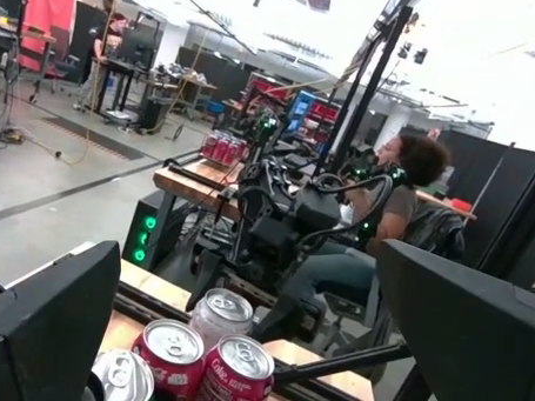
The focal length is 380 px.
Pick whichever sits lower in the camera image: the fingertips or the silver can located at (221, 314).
The silver can located at (221, 314)

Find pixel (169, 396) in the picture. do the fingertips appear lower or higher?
Higher

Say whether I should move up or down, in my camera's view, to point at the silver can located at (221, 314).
Down

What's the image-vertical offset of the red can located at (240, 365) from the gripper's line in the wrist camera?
Down by 20.2 centimetres

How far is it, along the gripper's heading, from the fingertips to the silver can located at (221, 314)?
23.8 centimetres

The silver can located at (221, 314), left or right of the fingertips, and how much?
Left by 0.7 centimetres

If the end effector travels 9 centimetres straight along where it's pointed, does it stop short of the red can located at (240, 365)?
Yes

